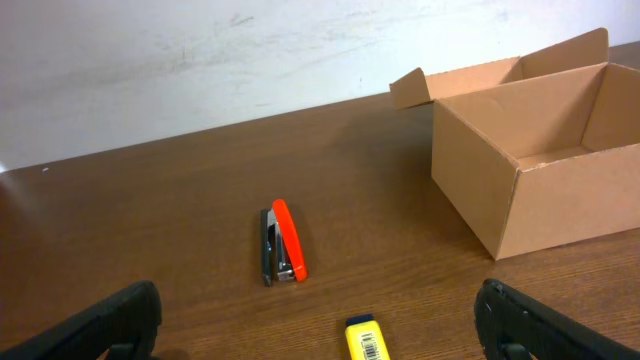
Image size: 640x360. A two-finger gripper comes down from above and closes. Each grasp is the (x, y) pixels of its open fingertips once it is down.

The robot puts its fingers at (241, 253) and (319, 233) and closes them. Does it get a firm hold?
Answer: Yes

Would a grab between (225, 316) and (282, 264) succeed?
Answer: No

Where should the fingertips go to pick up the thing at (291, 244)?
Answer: [[252, 251], [308, 237]]

